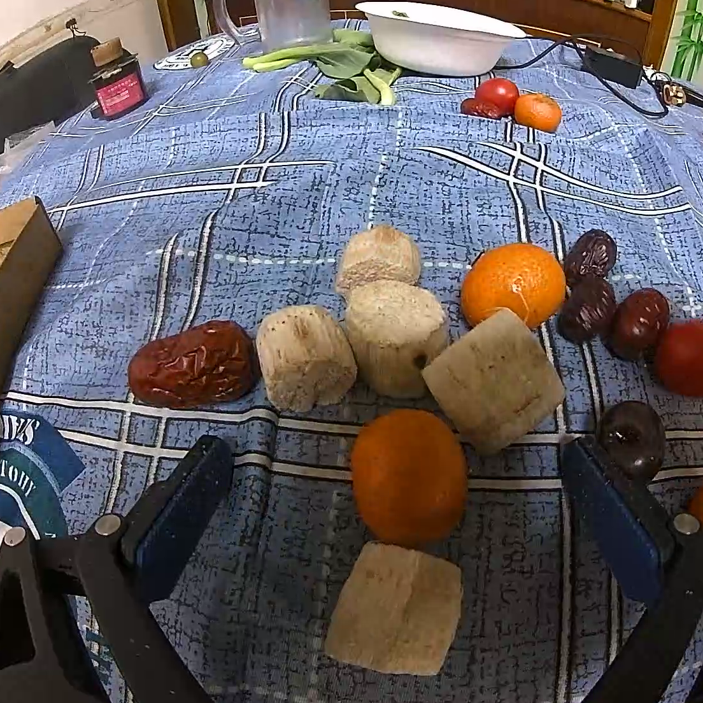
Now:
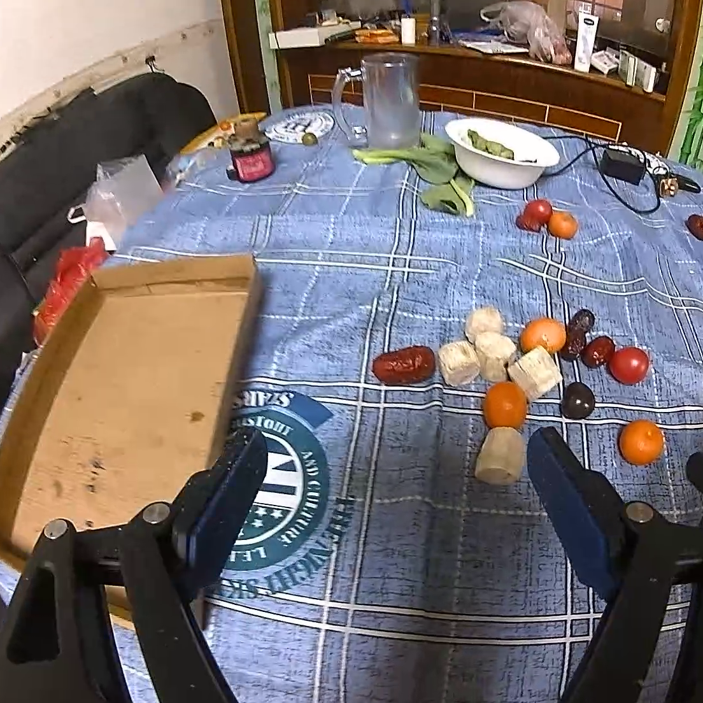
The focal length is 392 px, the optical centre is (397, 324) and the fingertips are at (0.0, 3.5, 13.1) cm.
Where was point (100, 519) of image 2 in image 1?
out of view
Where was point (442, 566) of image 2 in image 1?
out of view
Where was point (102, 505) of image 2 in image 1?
out of view
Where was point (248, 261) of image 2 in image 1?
[29, 209]
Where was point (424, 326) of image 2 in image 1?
[263, 279]
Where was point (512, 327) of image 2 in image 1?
[447, 270]
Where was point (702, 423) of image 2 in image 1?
out of view
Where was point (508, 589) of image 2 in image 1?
out of view
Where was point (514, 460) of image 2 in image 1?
[421, 641]
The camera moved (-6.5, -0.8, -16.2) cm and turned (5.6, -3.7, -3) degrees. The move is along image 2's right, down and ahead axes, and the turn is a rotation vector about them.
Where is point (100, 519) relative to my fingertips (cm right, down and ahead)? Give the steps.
Match in image 1: out of view, so can't triangulate
Depth ≈ 18.9 cm
Right of the camera ≈ -20.8 cm
Down from the camera ≈ 13.6 cm
From the fingertips = (right, down, depth) - fingertips = (-20.8, 13.6, 18.9) - (0.0, 3.5, 13.1) = (-20.8, 10.1, 5.8) cm
Would the fingertips close on that exact spot? no
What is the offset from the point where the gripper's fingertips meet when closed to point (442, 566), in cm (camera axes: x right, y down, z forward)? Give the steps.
Match in image 1: out of view, so can't triangulate
Depth ≈ 19.5 cm
Right of the camera ≈ 2.6 cm
Down from the camera ≈ 14.0 cm
From the fingertips = (right, down, depth) - fingertips = (2.6, 14.0, 19.5) - (0.0, 3.5, 13.1) = (2.6, 10.5, 6.4) cm
Would the fingertips close on that exact spot? no
